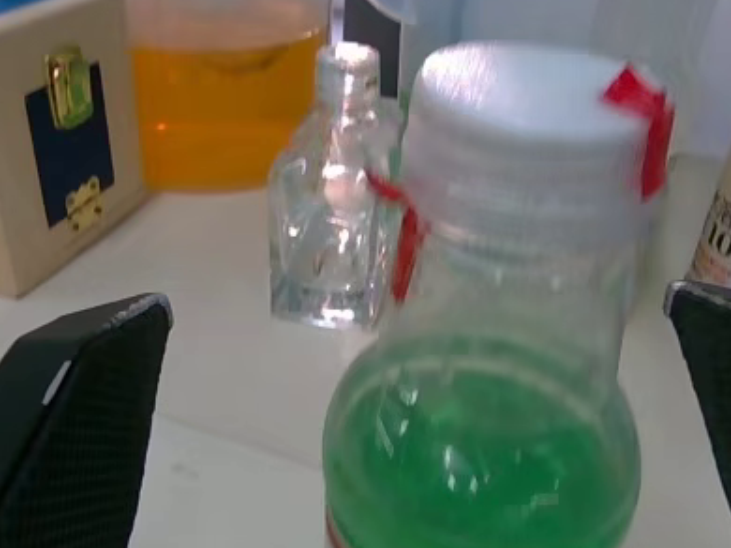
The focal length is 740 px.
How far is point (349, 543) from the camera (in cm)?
14.2
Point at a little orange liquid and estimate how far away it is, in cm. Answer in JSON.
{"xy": [259, 53], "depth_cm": 44.3}
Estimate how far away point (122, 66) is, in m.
0.41
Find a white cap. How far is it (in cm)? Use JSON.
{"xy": [518, 152], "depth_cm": 9.5}
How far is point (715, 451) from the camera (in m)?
0.09
